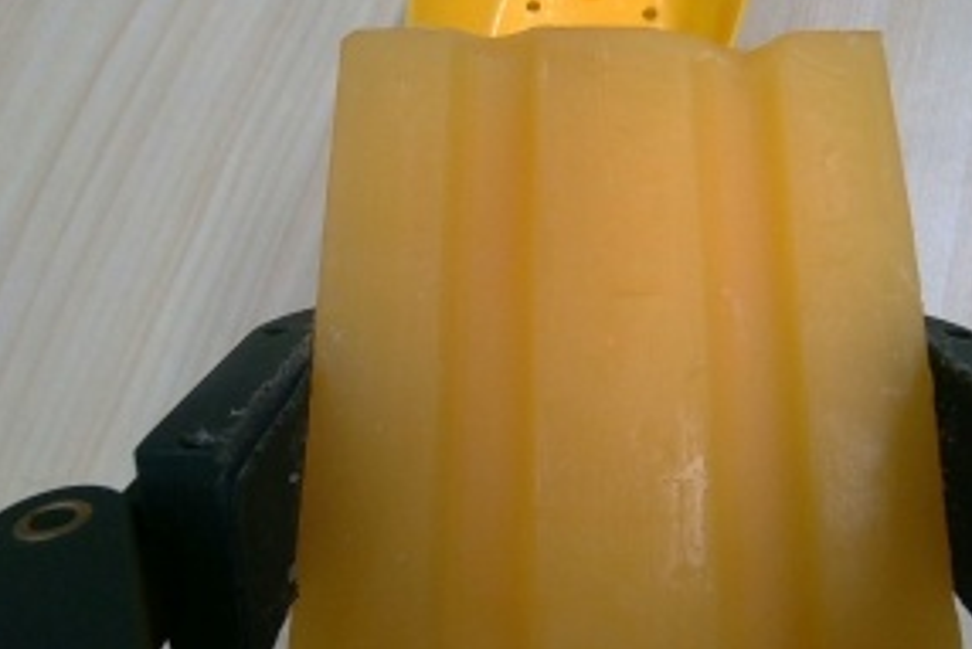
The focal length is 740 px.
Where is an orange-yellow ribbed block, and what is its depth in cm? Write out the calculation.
Pixel: (623, 524)
Edges: (317, 372), (926, 372)
Apparent span = 926 − 317 = 609 px
True span ≈ 6.6 cm
Depth = focal length × true span ÷ apparent span = 740 × 6.6 ÷ 609 = 8.0 cm
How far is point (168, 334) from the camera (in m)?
0.211
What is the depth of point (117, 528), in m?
0.062
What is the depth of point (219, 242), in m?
0.217
